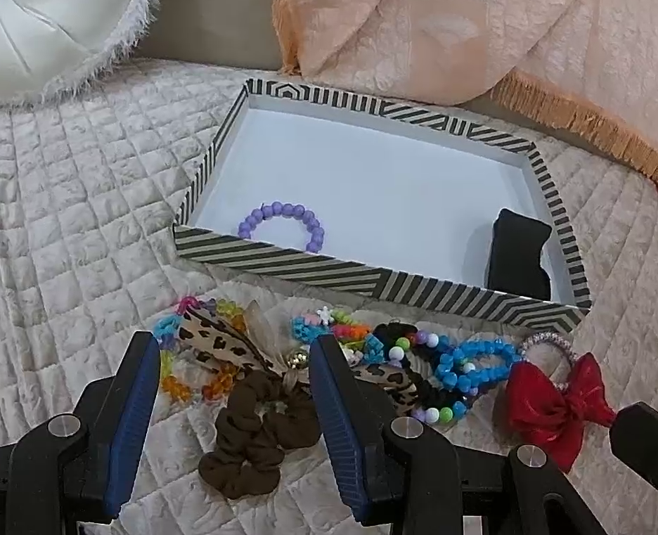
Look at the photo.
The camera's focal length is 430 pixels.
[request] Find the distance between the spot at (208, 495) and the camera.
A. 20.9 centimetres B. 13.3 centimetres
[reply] A
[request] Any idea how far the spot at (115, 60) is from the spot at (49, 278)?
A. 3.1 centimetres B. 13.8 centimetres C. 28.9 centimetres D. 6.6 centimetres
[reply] C
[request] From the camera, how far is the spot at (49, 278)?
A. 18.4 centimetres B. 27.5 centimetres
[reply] B
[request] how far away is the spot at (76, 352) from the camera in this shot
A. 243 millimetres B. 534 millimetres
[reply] A
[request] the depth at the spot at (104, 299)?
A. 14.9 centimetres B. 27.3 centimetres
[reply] B
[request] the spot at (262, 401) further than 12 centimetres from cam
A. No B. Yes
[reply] B
